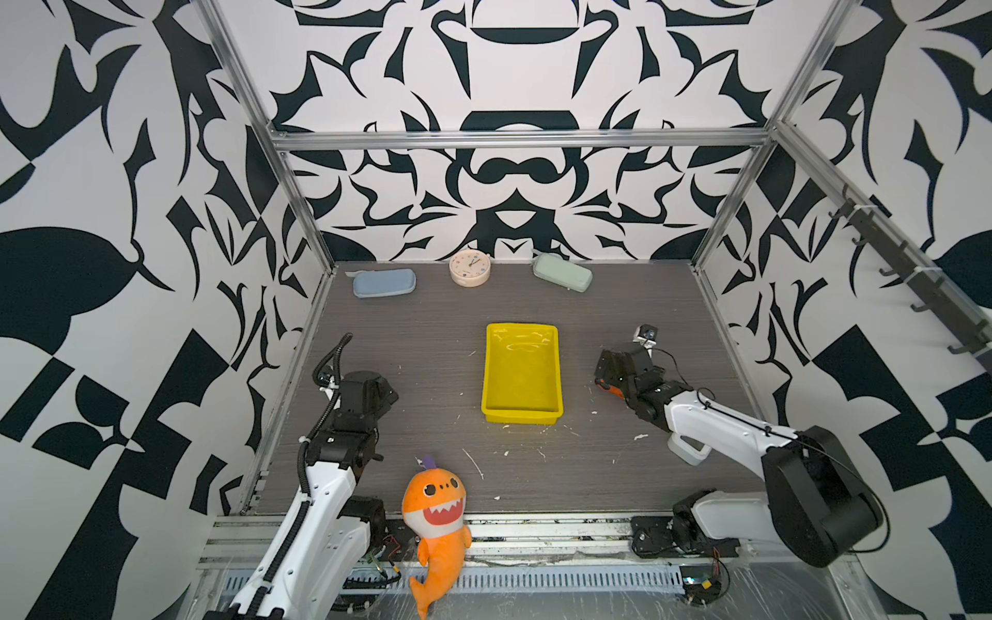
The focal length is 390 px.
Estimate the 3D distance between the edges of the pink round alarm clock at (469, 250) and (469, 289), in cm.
13.0
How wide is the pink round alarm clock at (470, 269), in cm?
13.1
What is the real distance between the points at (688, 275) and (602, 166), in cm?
46.1
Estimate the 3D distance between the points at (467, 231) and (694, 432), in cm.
83.4
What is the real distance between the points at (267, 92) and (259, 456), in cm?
83.2
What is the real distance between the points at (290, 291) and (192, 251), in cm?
36.0
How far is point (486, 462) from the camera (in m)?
0.86
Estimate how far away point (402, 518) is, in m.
0.71
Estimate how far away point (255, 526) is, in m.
0.79
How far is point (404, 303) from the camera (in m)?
1.15
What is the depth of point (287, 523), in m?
0.48
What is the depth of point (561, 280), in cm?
118.1
